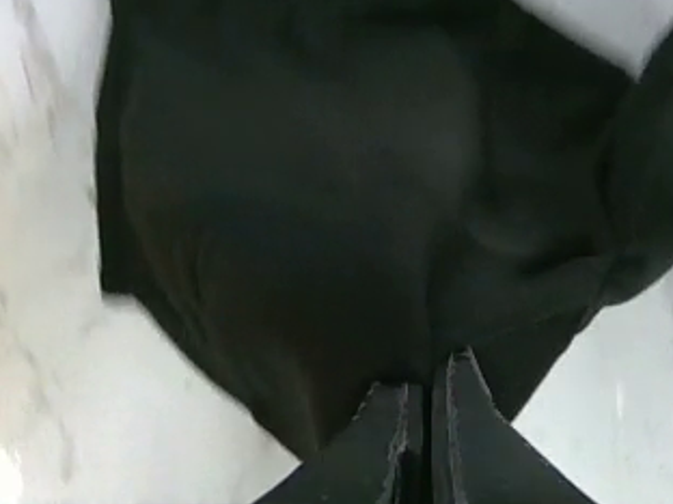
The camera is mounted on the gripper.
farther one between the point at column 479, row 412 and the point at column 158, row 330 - The point at column 158, row 330
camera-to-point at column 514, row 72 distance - 527 mm
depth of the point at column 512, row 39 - 537 mm
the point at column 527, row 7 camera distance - 550 mm
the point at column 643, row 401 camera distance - 518 mm
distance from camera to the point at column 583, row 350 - 517 mm
